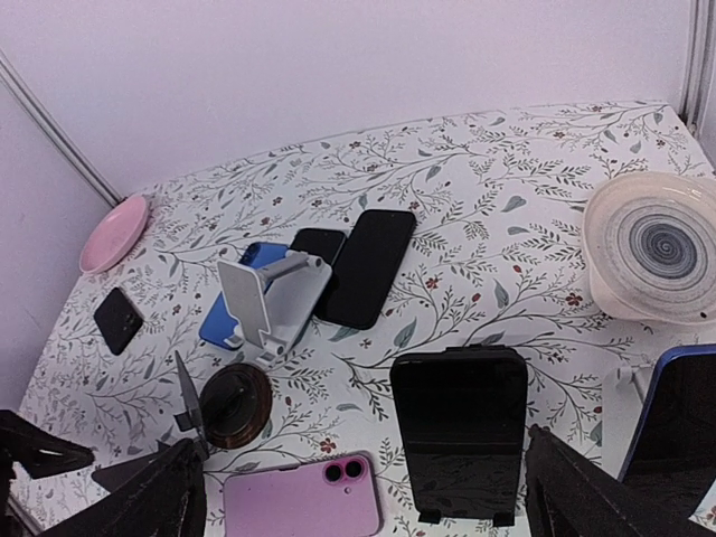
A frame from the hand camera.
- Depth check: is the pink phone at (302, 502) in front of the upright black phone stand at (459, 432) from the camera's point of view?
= No
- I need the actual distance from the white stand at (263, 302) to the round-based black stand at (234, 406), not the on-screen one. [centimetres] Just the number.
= 11.4
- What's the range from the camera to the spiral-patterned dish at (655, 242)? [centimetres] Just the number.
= 29.1
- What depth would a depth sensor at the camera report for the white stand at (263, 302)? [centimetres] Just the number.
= 32.5
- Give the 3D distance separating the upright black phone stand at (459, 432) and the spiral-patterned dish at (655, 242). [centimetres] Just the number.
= 27.5
